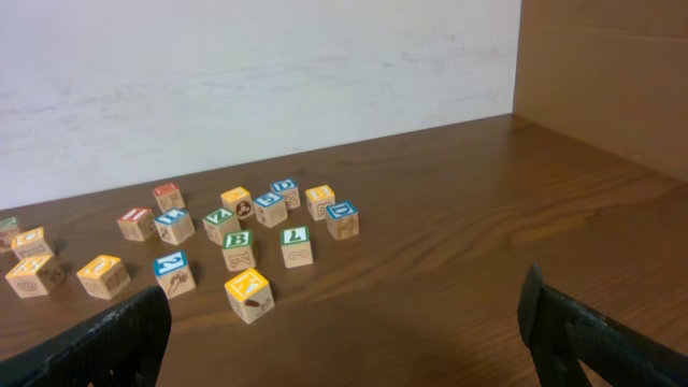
Annotating this image, I draw a line starting at the gripper and ending at the yellow block located at (249, 281). Does it head right or left?

left

If this image were rotated 180 degrees, on which side of the yellow lettered cube located at (103, 275) would the yellow block located at (249, 281) be, right or left?

left

